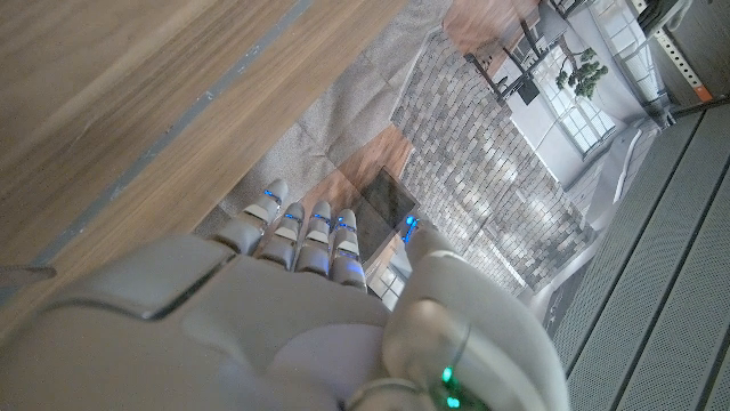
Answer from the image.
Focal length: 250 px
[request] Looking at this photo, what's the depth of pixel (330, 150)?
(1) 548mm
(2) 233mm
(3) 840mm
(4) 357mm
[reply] (1)
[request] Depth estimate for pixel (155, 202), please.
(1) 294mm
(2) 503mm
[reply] (1)
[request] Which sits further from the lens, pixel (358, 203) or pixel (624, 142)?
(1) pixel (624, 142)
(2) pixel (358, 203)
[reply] (1)
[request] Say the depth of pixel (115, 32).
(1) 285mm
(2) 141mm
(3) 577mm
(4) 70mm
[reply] (2)
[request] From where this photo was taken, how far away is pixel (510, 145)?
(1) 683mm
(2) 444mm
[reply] (1)
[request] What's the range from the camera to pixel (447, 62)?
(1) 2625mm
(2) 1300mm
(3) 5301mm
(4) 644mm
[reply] (4)
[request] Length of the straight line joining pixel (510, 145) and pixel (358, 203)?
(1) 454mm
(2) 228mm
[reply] (1)
